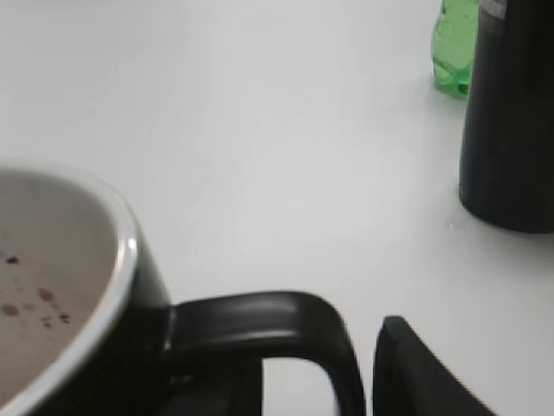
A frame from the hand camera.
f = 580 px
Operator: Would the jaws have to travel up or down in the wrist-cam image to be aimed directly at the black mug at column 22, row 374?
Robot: Down, as the camera sees it.
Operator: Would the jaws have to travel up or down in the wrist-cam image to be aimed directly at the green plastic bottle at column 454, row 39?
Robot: Up, as the camera sees it.
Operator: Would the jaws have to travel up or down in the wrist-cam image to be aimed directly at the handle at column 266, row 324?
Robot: Up, as the camera sees it.
